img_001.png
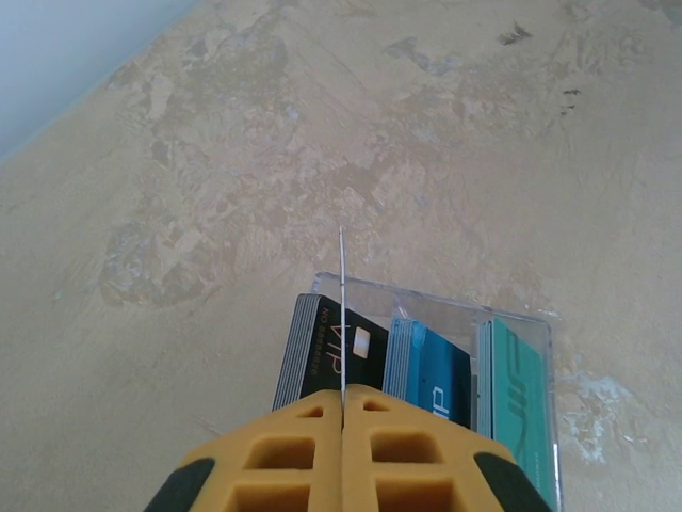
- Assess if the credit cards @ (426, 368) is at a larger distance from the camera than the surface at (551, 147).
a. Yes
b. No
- b.
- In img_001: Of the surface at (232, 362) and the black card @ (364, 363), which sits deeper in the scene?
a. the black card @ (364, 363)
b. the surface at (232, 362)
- b.
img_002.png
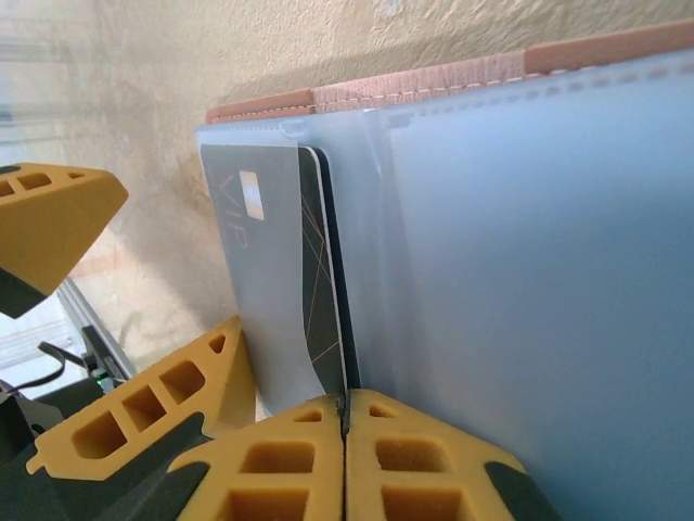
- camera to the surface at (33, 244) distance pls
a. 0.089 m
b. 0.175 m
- b.
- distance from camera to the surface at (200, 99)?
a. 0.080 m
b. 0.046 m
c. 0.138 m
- c.
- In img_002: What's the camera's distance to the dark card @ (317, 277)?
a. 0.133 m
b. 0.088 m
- b.
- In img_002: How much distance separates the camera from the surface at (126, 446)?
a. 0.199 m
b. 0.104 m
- b.
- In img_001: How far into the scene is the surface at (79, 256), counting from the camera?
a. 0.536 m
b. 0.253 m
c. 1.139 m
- b.
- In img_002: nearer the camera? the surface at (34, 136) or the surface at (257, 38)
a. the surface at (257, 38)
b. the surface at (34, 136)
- a.
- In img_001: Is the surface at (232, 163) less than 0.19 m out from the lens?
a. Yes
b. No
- b.
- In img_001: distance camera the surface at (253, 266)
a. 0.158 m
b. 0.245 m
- b.
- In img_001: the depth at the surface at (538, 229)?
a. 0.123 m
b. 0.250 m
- b.
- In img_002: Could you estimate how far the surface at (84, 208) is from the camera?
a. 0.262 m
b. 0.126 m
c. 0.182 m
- c.
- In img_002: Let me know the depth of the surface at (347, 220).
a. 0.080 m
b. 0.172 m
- a.
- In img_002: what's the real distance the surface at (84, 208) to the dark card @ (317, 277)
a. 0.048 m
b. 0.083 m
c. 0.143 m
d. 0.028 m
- c.
